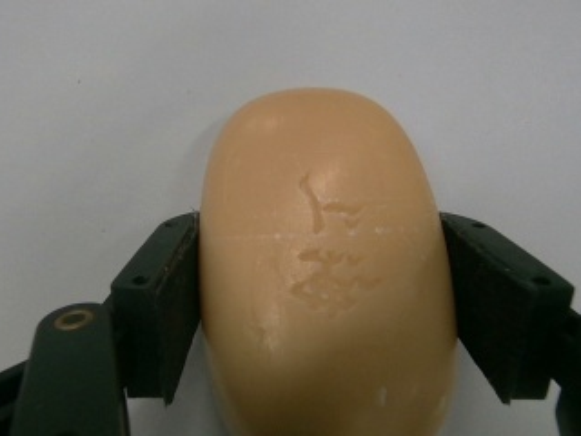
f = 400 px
> Pick the farther one: pixel (264, 178) or pixel (88, 273). Return JSON.
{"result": "pixel (88, 273)"}
> Can you measure pixel (356, 89) to the soap bar seen at (327, 273) in cm? Return JSON.
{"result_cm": 7.5}
> Checking: how far is the soap bar seen at (327, 273) from my camera right now in cm? Return JSON.
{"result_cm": 7.5}
> Find the real distance, not the image one, between pixel (500, 320) and pixel (264, 178). (Unit: cm) Return JSON.
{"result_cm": 5.3}
> Estimate, in the real 3D scene, the distance from pixel (318, 113) to pixel (88, 273). (Unit: cm) Return JSON.
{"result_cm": 7.6}
> How far off is pixel (467, 264) from pixel (556, 329) in cm? Return JSON.
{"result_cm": 1.9}
> I'd like the distance from the camera to pixel (356, 89). (Unit: cm) Return JSON.
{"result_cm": 12.8}
> What depth would a depth sensor at the camera report for pixel (318, 113) in cm? Return JSON.
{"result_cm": 9.0}
